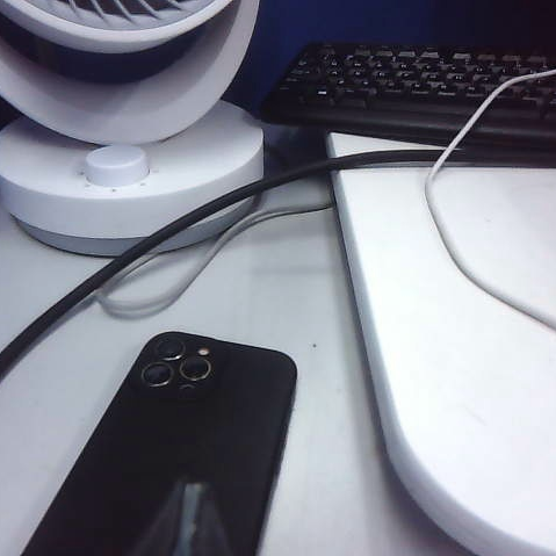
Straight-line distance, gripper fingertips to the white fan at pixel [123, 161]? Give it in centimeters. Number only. 27.7
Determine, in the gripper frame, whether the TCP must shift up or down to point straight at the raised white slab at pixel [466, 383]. down
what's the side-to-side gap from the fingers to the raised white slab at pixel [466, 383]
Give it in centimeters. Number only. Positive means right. 9.2
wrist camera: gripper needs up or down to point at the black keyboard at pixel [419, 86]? up
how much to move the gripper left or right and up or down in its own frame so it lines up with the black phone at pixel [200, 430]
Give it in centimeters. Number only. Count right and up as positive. [-1.0, -8.7]
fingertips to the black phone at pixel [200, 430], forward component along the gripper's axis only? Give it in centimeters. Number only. 10.2
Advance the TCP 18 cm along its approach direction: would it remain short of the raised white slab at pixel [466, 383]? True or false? False
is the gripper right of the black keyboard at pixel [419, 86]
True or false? False
